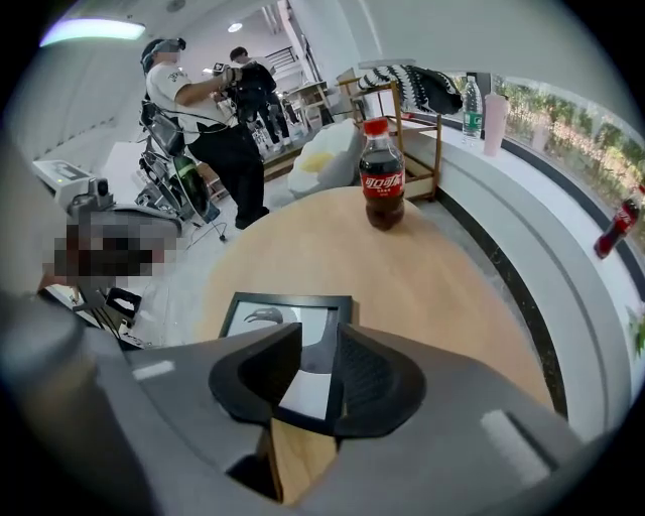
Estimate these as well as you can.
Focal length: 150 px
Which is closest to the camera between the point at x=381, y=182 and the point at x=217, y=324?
point at x=381, y=182
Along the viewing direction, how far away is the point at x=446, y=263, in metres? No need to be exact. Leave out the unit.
0.18
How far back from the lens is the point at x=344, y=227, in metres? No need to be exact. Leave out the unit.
0.28
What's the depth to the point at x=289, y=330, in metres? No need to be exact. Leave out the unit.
0.09
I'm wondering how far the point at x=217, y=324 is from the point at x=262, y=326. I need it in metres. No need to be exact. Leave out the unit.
0.12
